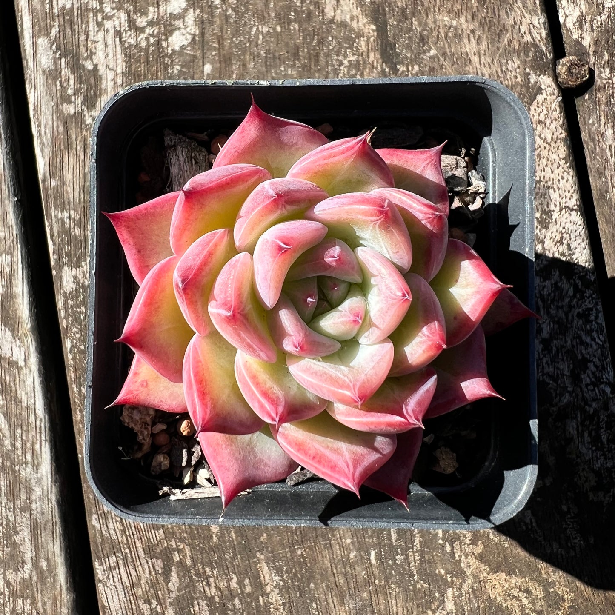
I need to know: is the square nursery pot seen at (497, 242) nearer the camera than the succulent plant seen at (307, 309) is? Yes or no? No
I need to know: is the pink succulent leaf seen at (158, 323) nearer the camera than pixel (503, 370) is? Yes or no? Yes
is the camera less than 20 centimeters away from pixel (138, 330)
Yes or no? Yes
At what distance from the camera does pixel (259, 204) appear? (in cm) Somewhere near 13.4 centimeters.
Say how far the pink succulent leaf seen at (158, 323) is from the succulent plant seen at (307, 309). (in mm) About 27 millimeters apart.
